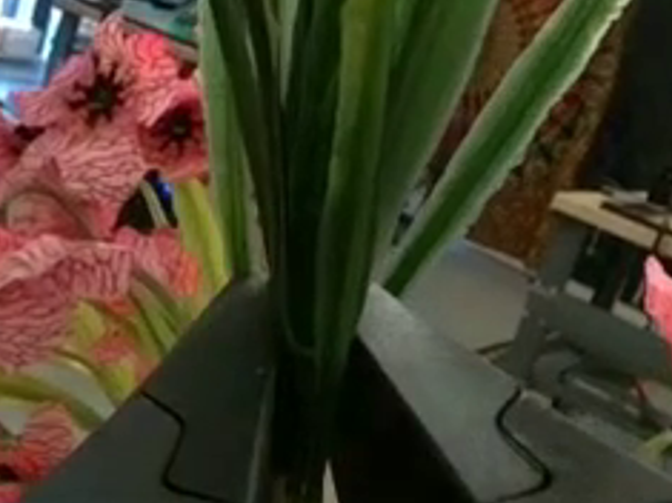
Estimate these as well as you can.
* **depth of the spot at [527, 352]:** 3.002 m
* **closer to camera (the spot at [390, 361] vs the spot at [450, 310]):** the spot at [390, 361]
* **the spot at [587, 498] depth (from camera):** 0.063 m
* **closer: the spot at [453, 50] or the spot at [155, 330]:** the spot at [453, 50]
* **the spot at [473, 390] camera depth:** 0.079 m
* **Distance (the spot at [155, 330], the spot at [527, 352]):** 2.940 m
